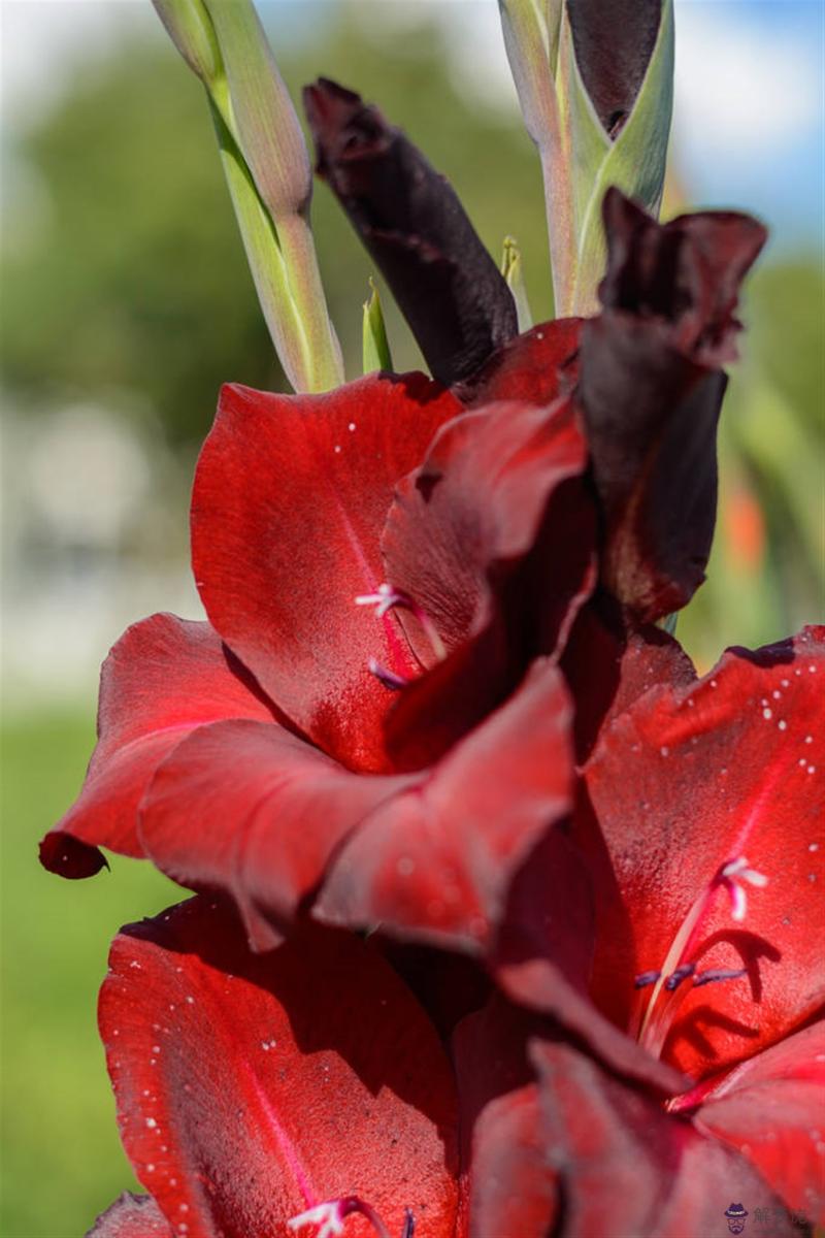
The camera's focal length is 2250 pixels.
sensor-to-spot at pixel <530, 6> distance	38.0 centimetres
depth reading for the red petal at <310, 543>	34.3 centimetres
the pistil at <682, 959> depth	33.3 centimetres
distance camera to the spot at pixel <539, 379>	32.0 centimetres
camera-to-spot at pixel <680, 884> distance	33.1 centimetres
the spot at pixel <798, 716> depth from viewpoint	32.5 centimetres
